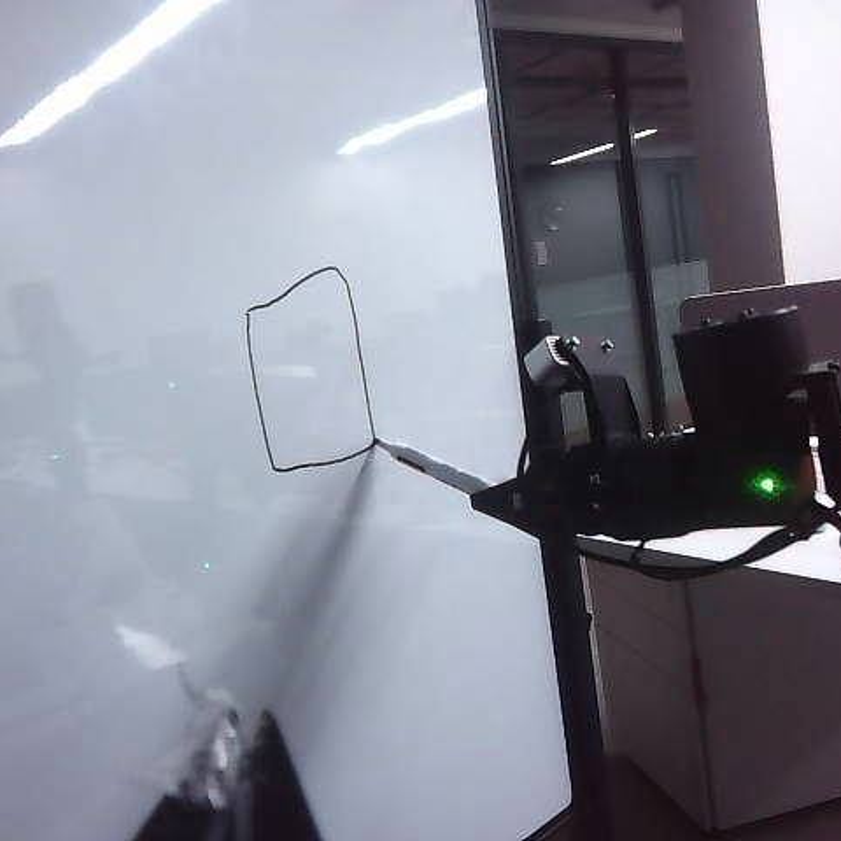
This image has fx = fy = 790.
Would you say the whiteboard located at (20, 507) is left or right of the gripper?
left

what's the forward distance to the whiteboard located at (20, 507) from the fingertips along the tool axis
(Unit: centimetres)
roughly 30.0 centimetres

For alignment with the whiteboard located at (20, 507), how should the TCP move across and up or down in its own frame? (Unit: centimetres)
left 16.2 centimetres, down 17.8 centimetres

